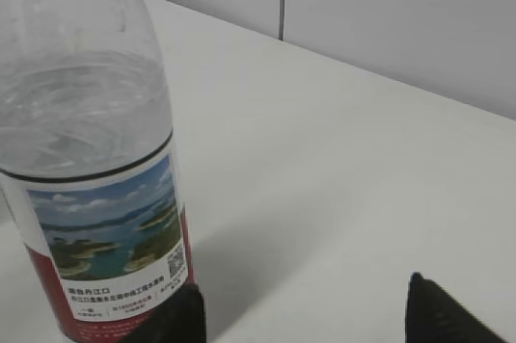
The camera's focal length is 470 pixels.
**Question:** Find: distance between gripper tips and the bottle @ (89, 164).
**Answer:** roughly 3.4 inches

